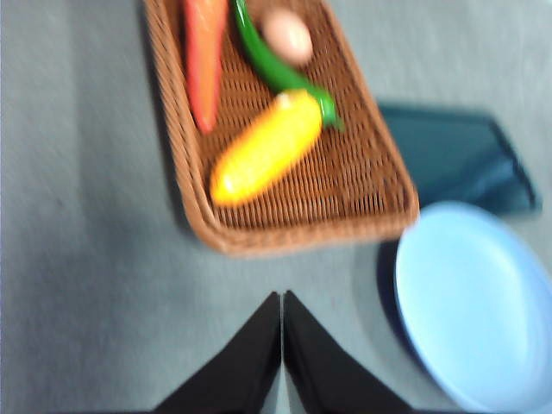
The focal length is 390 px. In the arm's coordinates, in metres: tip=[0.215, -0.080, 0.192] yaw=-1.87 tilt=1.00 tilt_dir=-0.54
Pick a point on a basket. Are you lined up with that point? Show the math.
Basket: pixel (285, 237)
Spot straight below the gripper: (191, 392)
Gap right in the picture ≈ 0.039 m
Gap up in the picture ≈ 0.086 m
Picture right, in the arm's axes = (cos(yaw), sin(yaw)) = (cos(-1.87), sin(-1.87)) = (-0.295, -0.956)
Picture up, in the arm's axes = (-sin(yaw), cos(yaw)) = (0.956, -0.295)
Move = gap right × picture right + gap up × picture up = 0.039 × (-0.295, -0.956) + 0.086 × (0.956, -0.295) = (0.071, -0.063) m
Goal = tip + move = (0.215, -0.080) + (0.071, -0.063) = (0.286, -0.143) m
Distance to move = √(0.071² + (-0.063)²) = 0.095 m
Lined up (within 0.02 m)? 0.095 ≥ 0.02, so no
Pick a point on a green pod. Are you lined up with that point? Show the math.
Green pod: pixel (272, 65)
Spot straight below the gripper: (191, 392)
Gap right in the picture ≈ 0.031 m
Gap up in the picture ≈ 0.286 m
Picture right, in the arm's axes = (cos(yaw), sin(yaw)) = (cos(-1.87), sin(-1.87)) = (-0.295, -0.956)
Picture up, in the arm's axes = (-sin(yaw), cos(yaw)) = (0.956, -0.295)
Move = gap right × picture right + gap up × picture up = 0.031 × (-0.295, -0.956) + 0.286 × (0.956, -0.295) = (0.264, -0.114) m
Goal = tip + move = (0.215, -0.080) + (0.264, -0.114) = (0.479, -0.194) m
Distance to move = √(0.264² + (-0.114)²) = 0.288 m
Lined up (within 0.02 m)? 0.288 ≥ 0.02, so no
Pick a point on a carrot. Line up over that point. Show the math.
Carrot: pixel (205, 52)
Spot straight below the gripper: (191, 392)
Gap right in the picture ≈ -0.033 m (measured in the arm's xy plane; from this camera angle, the point appears right of the landing spot)
Gap up in the picture ≈ 0.257 m
Picture right, in the arm's axes = (cos(yaw), sin(yaw)) = (cos(-1.87), sin(-1.87)) = (-0.295, -0.956)
Picture up, in the arm's axes = (-sin(yaw), cos(yaw)) = (0.956, -0.295)
Move = gap right × picture right + gap up × picture up = -0.033 × (-0.295, -0.956) + 0.257 × (0.956, -0.295) = (0.255, -0.044) m
Goal = tip + move = (0.215, -0.080) + (0.255, -0.044) = (0.470, -0.124) m
Distance to move = √(0.255² + (-0.044)²) = 0.259 m
Lined up before moving (within 0.02 m)? 0.259 ≥ 0.02, so no
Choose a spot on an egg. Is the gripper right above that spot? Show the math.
Egg: pixel (288, 35)
Spot straight below the gripper: (191, 392)
Gap right in the picture ≈ 0.044 m
Gap up in the picture ≈ 0.323 m
Picture right, in the arm's axes = (cos(yaw), sin(yaw)) = (cos(-1.87), sin(-1.87)) = (-0.295, -0.956)
Picture up, in the arm's axes = (-sin(yaw), cos(yaw)) = (0.956, -0.295)
Move = gap right × picture right + gap up × picture up = 0.044 × (-0.295, -0.956) + 0.323 × (0.956, -0.295) = (0.296, -0.137) m
Goal = tip + move = (0.215, -0.080) + (0.296, -0.137) = (0.511, -0.217) m
Distance to move = √(0.296² + (-0.137)²) = 0.326 m
Lined up (within 0.02 m)? 0.326 ≥ 0.02, so no
